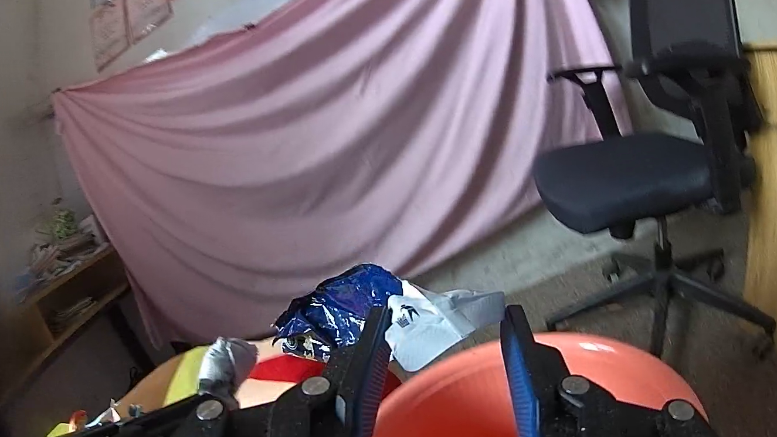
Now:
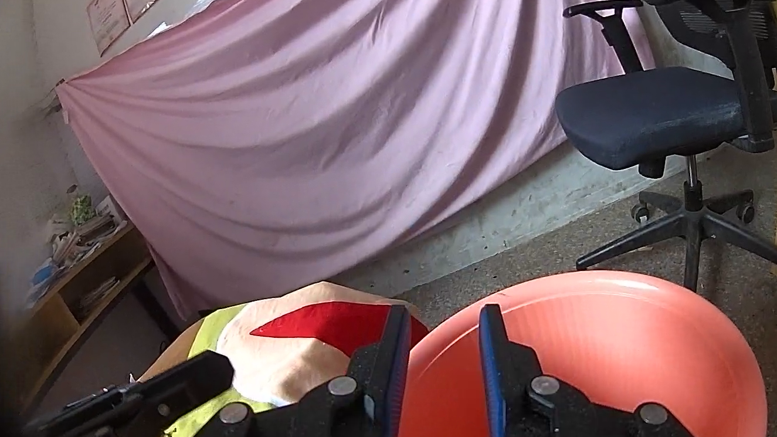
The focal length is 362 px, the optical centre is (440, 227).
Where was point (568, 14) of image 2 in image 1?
[551, 77]
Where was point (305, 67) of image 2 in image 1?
[295, 113]
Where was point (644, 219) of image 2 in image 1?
[615, 278]
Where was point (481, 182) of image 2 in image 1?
[456, 239]
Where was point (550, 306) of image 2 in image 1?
hidden
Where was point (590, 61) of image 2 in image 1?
[569, 124]
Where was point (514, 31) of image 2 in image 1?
[498, 92]
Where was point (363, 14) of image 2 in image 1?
[355, 66]
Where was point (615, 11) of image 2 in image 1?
[596, 76]
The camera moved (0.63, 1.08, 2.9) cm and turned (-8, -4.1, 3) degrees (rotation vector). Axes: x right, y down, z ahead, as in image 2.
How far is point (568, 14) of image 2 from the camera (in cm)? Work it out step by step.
Same point in image 1: (551, 77)
Lens distortion: too large to triangulate
Depth: about 78.7 cm
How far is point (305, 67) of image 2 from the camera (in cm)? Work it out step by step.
Same point in image 1: (295, 113)
Lens distortion: too large to triangulate
Depth: about 92.5 cm
